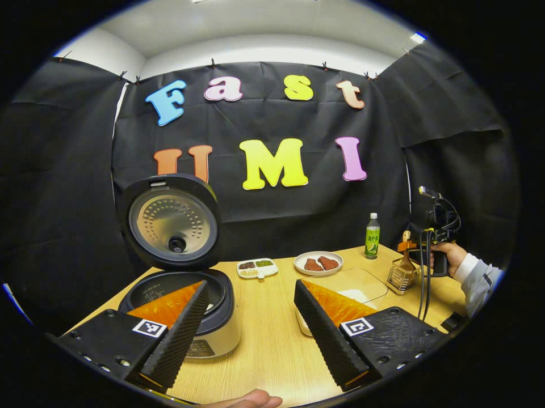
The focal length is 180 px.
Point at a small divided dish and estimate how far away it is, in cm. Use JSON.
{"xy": [257, 267], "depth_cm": 68.7}
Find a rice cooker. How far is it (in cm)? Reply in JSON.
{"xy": [222, 330], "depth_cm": 20.8}
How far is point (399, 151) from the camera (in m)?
0.876
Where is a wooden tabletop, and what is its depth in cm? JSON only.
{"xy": [269, 340], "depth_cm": 28.5}
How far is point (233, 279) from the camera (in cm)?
61.3
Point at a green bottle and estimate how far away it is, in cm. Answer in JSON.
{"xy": [373, 236], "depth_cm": 61.9}
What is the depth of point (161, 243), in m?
0.357
